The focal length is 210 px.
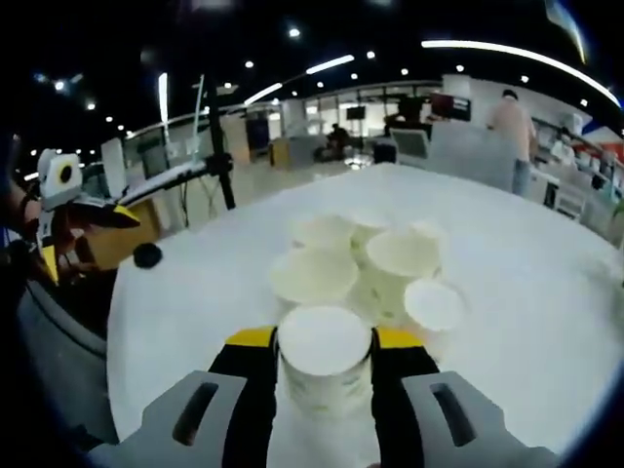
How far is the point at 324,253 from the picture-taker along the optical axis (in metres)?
0.190

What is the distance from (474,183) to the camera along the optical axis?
2.276 feet

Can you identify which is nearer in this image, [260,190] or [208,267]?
[208,267]

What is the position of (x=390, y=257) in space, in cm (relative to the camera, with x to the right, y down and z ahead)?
(5.8, 1.8, 17.2)

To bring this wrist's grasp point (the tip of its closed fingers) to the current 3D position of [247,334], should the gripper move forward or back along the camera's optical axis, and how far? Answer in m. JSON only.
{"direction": "back", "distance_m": 0.038}

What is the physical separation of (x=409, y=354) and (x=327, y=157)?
5.219 meters

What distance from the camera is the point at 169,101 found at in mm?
3276

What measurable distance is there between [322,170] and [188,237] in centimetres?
425.5

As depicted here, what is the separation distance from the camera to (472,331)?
0.170 m

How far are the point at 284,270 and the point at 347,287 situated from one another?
0.184 ft

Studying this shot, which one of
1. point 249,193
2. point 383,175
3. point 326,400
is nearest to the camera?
point 326,400

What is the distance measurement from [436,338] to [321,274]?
101 millimetres

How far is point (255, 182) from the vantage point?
406.4cm

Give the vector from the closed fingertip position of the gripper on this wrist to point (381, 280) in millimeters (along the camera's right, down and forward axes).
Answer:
(37, -20, 34)

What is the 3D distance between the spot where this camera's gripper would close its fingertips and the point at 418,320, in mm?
51

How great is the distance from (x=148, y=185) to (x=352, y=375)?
609mm

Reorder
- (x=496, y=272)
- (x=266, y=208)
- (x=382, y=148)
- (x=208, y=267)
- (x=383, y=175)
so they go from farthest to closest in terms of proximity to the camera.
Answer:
(x=382, y=148) → (x=383, y=175) → (x=266, y=208) → (x=208, y=267) → (x=496, y=272)

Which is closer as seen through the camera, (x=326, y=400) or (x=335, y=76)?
(x=326, y=400)

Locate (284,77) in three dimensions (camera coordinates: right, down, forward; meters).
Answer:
(-0.964, -3.986, 3.970)

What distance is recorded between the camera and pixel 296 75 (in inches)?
151.15

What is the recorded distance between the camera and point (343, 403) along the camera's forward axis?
0.100 meters

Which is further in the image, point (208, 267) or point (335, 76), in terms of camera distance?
point (335, 76)

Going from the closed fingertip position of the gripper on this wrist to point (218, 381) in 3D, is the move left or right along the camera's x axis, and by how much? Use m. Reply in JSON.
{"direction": "left", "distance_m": 0.047}

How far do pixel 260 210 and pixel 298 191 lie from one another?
0.535 feet

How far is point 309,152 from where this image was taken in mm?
4763

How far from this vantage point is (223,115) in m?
4.474

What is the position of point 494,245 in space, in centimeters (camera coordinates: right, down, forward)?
(33.7, 1.6, 30.3)
